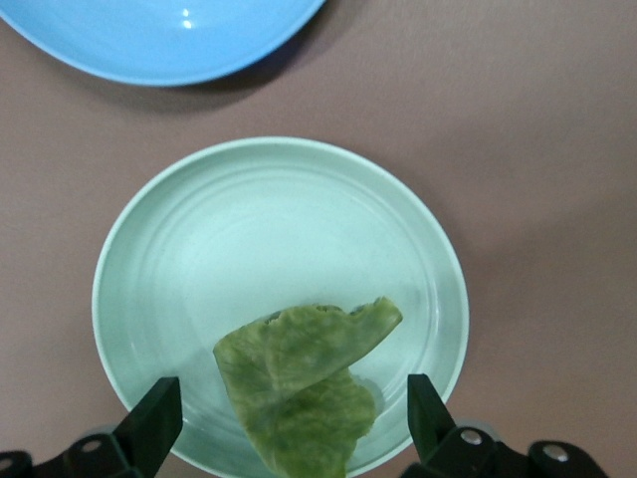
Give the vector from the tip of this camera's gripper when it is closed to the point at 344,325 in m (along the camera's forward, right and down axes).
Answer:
(0.041, 0.024, -0.015)

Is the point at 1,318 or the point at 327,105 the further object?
the point at 1,318

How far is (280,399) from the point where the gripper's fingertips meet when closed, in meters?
0.05

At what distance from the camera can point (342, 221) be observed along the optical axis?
0.20m

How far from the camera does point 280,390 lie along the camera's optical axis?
198 millimetres

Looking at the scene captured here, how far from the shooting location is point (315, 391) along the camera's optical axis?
0.698ft

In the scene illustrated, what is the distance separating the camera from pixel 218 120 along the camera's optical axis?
0.672ft

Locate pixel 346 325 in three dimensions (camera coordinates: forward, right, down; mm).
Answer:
(205, 14, 45)

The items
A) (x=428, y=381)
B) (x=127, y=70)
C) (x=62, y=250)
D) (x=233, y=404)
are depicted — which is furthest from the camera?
(x=62, y=250)

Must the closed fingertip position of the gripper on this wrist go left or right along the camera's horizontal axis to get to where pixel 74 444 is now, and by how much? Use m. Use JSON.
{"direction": "left", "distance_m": 0.056}

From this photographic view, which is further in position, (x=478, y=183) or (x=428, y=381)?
(x=478, y=183)

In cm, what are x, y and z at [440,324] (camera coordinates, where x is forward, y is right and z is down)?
(20.6, 6.4, 4.5)

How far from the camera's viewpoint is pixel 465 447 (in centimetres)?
10.0

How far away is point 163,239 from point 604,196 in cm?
23.9

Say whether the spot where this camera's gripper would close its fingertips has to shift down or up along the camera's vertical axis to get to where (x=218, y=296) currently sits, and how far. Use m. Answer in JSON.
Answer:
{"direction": "up", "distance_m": 0.028}

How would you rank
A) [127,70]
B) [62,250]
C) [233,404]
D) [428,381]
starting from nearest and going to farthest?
[428,381], [127,70], [233,404], [62,250]

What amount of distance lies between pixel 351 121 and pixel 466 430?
15.2 centimetres

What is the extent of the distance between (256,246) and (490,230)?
13.0 cm

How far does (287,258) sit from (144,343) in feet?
0.31

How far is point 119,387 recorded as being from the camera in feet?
0.68

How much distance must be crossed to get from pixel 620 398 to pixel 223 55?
295mm

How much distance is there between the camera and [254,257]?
0.705 ft

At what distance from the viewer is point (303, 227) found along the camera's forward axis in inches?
8.23

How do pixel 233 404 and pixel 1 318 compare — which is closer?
pixel 233 404

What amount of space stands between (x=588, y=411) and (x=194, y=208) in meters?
0.26

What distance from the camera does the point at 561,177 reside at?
0.20m

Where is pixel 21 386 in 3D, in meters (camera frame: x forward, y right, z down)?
(0.247, -0.193, 0.094)
